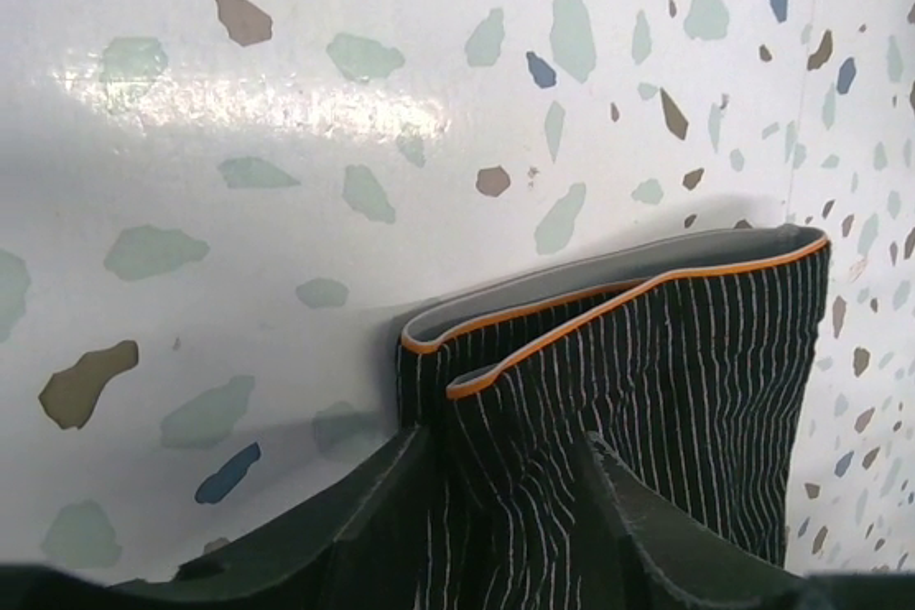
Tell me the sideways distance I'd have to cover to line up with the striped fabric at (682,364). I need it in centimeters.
5.1 cm right.
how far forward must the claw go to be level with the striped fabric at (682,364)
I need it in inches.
1.6 in.
